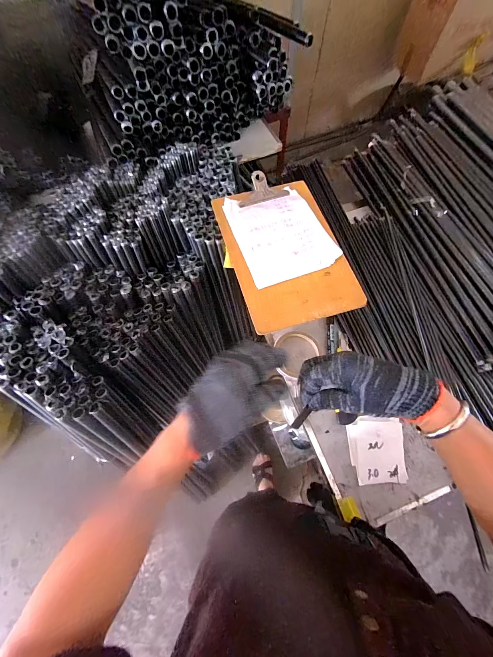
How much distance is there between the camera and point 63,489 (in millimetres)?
1222

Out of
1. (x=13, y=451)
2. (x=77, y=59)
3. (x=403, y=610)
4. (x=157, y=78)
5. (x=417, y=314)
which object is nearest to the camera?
(x=403, y=610)

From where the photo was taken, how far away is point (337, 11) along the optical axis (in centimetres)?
131.8

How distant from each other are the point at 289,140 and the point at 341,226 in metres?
1.68

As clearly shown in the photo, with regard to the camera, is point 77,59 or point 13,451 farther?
point 13,451

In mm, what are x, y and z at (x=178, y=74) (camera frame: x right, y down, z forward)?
(-144, -543, 581)

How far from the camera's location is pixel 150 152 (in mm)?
668

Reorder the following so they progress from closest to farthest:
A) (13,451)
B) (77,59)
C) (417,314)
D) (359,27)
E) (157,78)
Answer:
1. (417,314)
2. (157,78)
3. (77,59)
4. (13,451)
5. (359,27)

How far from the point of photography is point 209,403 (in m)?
0.28

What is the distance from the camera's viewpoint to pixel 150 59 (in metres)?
0.53

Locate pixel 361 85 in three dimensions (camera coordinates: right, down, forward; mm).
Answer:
(691, -1460, 1640)

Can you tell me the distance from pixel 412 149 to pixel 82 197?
0.81 m

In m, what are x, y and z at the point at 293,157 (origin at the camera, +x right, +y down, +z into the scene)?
(0.293, -1.066, 1.694)

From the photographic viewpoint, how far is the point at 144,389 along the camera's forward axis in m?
0.68

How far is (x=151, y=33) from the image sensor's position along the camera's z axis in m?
0.48

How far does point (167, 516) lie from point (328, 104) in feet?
8.03

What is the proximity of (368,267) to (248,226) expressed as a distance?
0.27 meters

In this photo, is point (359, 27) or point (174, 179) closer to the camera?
point (174, 179)

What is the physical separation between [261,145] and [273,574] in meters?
0.91

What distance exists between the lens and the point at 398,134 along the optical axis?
0.71 metres

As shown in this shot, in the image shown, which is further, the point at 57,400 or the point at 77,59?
the point at 77,59

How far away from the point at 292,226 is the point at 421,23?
1.68 metres

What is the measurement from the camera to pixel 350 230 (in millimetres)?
609
